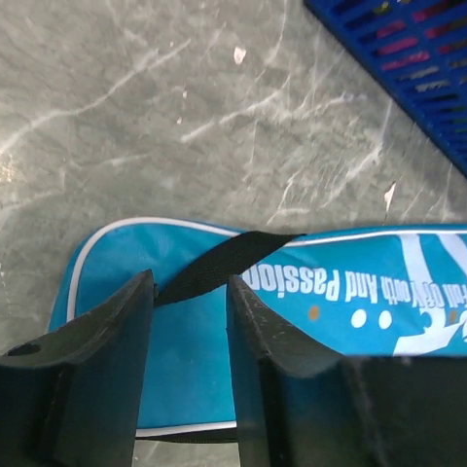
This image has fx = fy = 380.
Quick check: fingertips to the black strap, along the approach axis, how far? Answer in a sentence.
I'd say 4.1 centimetres.
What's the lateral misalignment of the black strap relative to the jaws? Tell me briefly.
Something like 2.2 centimetres to the right.
